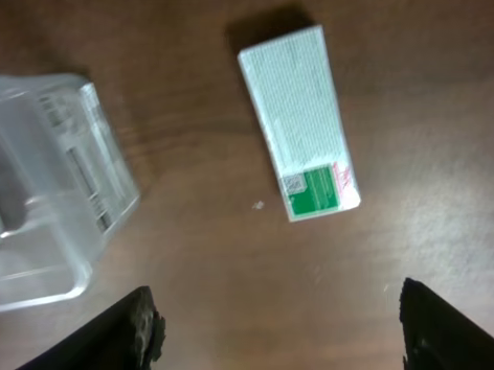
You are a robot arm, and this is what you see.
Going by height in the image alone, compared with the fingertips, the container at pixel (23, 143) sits higher.
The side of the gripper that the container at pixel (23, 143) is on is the left.
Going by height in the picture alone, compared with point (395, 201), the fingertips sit lower.
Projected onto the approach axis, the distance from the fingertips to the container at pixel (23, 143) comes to 8.9 cm.
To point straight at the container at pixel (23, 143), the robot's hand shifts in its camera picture up.
